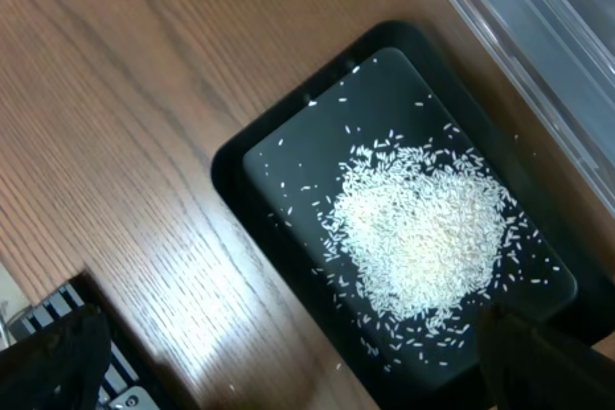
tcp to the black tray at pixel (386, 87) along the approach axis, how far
267 mm
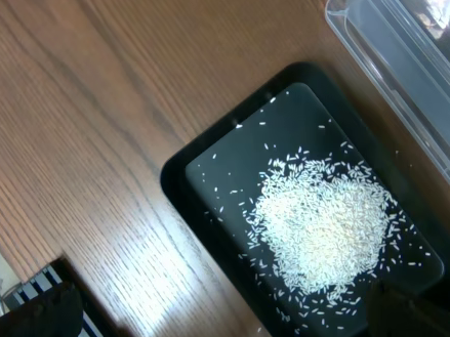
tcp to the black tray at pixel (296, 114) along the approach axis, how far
267 mm
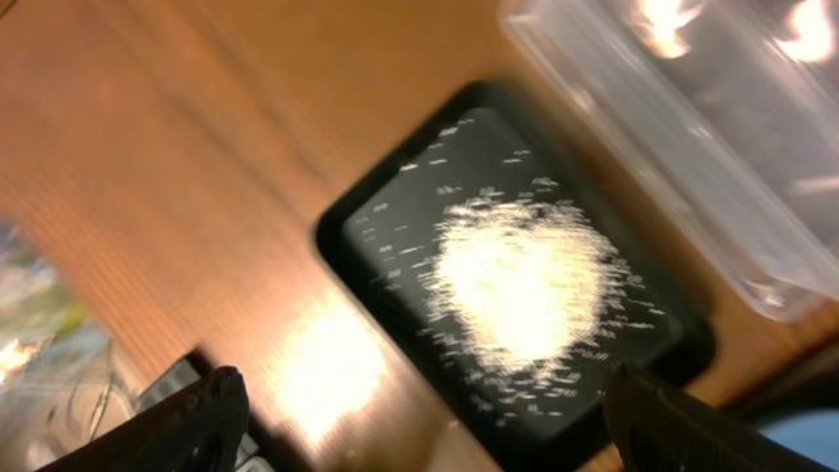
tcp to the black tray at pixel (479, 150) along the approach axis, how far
274 mm
